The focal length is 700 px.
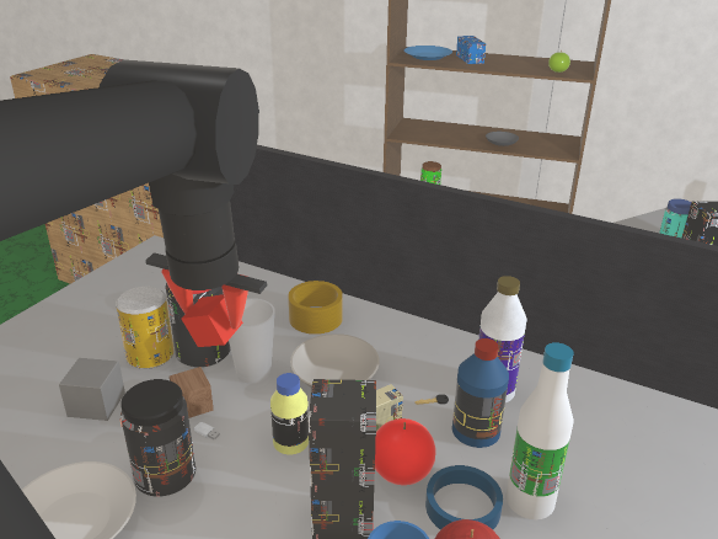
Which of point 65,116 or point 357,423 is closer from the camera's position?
point 65,116

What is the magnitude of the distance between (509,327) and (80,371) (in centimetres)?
60.2

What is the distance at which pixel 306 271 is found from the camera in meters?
1.552

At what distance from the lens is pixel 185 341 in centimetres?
106.0

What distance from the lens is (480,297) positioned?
135.9 centimetres

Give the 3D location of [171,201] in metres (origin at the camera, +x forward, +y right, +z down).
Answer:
(0.598, -0.161, -0.058)

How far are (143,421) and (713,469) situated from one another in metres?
0.728

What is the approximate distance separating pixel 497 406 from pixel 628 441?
0.665ft

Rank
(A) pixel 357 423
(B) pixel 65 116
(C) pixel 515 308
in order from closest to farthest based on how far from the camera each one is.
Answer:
(B) pixel 65 116 < (A) pixel 357 423 < (C) pixel 515 308

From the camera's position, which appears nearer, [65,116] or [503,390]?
[65,116]

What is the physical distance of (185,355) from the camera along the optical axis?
107.5 cm

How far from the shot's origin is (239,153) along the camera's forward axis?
0.590 metres

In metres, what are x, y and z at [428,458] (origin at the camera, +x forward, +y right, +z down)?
(0.861, 0.085, 0.232)

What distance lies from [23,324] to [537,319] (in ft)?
2.999

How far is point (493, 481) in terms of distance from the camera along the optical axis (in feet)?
2.846

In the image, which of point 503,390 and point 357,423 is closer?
point 357,423

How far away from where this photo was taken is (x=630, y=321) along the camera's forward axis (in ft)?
4.034

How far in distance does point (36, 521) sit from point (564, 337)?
3.477 ft

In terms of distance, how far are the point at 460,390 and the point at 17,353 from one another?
704mm

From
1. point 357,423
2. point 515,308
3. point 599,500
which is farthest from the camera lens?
point 515,308

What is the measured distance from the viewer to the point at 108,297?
1.258 meters

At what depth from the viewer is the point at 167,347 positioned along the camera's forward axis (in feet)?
3.566

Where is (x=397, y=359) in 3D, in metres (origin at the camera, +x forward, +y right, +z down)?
(1.112, 0.062, 0.143)
